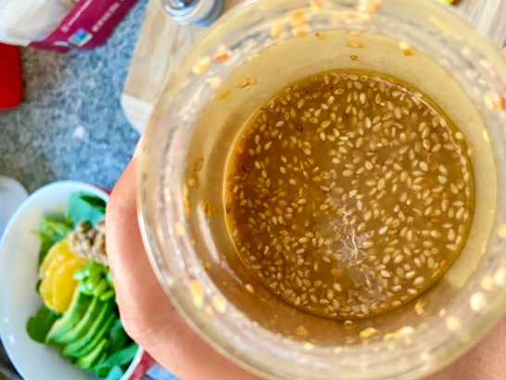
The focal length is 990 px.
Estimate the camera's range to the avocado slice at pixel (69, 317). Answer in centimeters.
It's roughly 74.0 cm from the lens.
